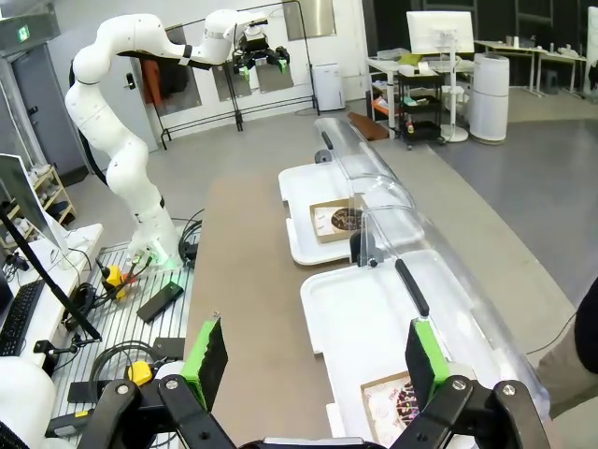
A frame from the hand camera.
How far does point <65, 166> lie from the point of view of this shot (metres)? Roughly 3.74 m
Which has the larger depth value, point <455, 244> or point <86, 179>? Point <86, 179>
Give me the range from the camera to point <332, 127>. Use metres. Roughly 0.88 m
Depth estimate for point <144, 291>, please. Use metres. Roughly 0.98 m
